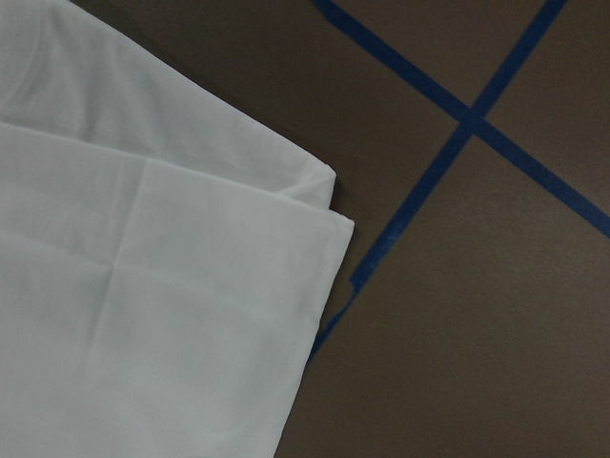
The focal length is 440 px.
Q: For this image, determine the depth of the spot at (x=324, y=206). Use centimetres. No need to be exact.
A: 26cm
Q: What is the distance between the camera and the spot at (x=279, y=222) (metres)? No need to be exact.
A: 0.26m
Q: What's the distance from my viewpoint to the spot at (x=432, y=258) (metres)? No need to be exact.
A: 0.26m
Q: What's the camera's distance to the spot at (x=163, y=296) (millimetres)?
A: 258mm
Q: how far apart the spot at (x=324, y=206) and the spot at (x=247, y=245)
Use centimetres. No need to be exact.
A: 5cm
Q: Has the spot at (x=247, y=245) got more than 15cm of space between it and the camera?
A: yes
